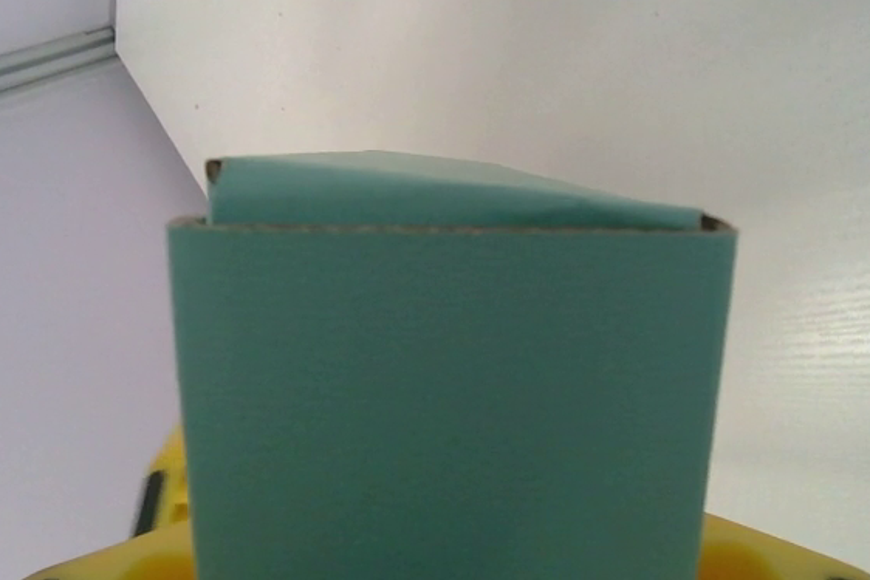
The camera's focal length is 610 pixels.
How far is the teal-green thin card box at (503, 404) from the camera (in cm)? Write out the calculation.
True size ~ 4.6 cm
Edges: (181, 404), (714, 404)
Size in the image = 714 - 181 = 533 px
Distance = focal length * true size / size in the image = 610 * 4.6 / 533 = 5.3 cm
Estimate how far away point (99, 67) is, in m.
0.754
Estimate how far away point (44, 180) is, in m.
0.698
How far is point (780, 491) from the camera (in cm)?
28.8
